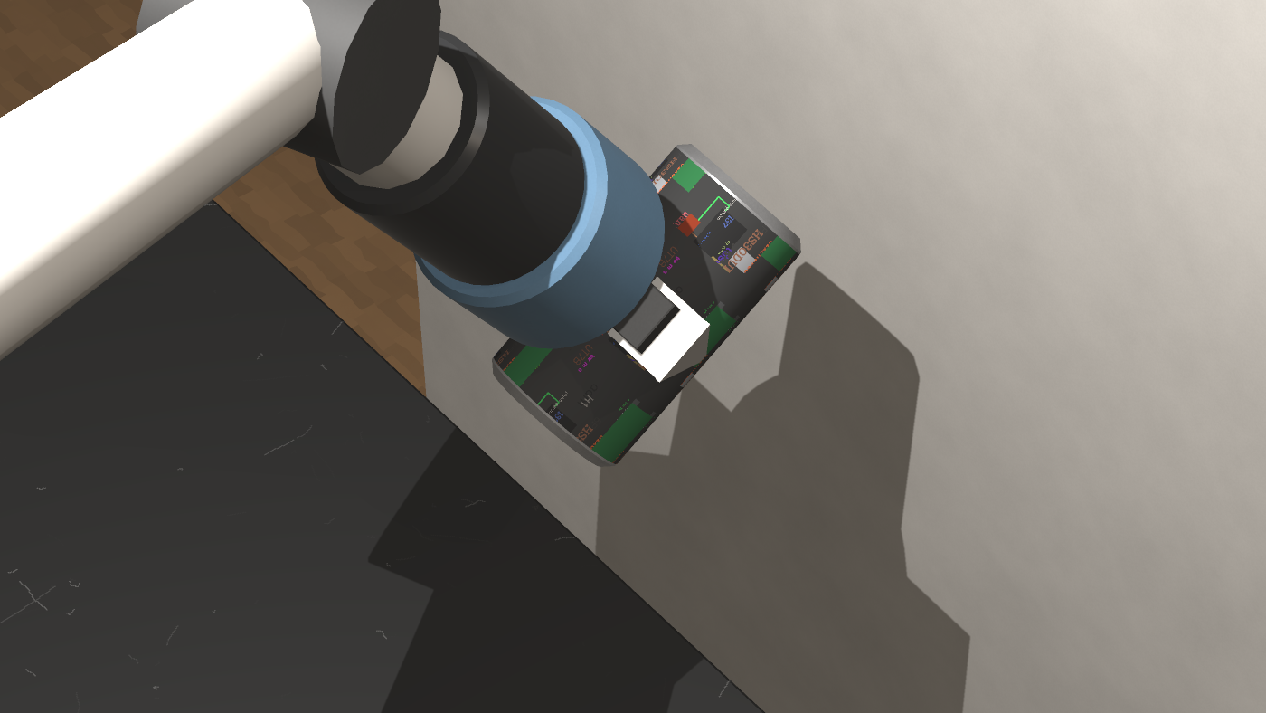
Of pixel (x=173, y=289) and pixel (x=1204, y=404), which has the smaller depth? pixel (x=1204, y=404)
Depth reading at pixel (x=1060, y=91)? 1.160 m
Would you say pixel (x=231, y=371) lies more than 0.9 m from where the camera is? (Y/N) Y
